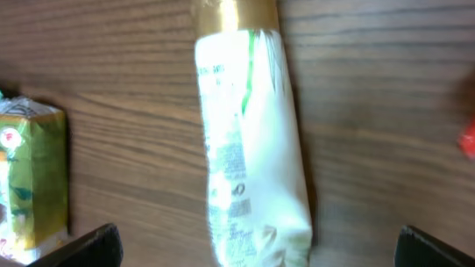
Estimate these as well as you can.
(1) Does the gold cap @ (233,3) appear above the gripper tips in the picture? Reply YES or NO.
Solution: YES
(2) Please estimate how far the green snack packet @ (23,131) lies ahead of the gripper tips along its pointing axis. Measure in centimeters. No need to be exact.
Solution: 12 centimeters
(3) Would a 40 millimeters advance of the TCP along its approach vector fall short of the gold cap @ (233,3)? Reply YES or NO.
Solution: YES
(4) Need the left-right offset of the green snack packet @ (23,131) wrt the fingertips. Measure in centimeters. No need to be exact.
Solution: Left by 17 centimeters
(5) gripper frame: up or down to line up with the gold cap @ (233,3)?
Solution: Up
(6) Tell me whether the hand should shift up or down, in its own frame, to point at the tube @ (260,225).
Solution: Down
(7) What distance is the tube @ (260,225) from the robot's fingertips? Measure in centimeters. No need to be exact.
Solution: 6 centimeters
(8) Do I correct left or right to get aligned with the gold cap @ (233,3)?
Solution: Left
